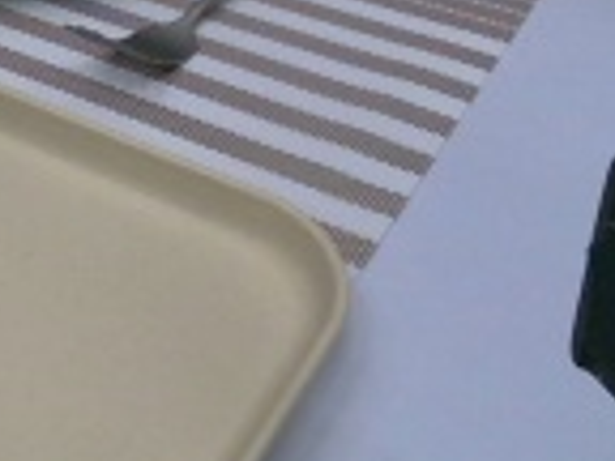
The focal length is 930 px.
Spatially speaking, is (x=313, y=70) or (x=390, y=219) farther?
(x=313, y=70)

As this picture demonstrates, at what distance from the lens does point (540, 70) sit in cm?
33.0

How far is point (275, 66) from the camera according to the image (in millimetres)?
312

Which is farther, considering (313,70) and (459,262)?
(313,70)

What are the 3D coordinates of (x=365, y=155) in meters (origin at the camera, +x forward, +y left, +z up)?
(0.280, -0.015, 0.022)

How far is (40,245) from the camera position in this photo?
228mm

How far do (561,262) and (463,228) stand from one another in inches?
0.97

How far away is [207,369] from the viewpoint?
20.8 cm

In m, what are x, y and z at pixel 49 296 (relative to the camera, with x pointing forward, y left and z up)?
(0.216, 0.061, -0.016)

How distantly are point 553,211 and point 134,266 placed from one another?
0.117 meters

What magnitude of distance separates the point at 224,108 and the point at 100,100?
3.9cm

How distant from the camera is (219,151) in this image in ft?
0.891

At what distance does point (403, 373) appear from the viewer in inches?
8.69

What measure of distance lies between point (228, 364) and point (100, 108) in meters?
0.106

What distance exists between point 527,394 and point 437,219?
0.188ft

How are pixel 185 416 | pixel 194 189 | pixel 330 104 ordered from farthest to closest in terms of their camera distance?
pixel 330 104 → pixel 194 189 → pixel 185 416

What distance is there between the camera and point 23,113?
0.254m

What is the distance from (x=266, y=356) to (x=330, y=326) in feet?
0.054

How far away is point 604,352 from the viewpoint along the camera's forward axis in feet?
0.318

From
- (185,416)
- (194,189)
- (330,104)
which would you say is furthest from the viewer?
(330,104)

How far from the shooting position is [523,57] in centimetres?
33.5

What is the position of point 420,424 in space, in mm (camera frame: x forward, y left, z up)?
(211, -22, -40)

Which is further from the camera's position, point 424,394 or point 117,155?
point 117,155
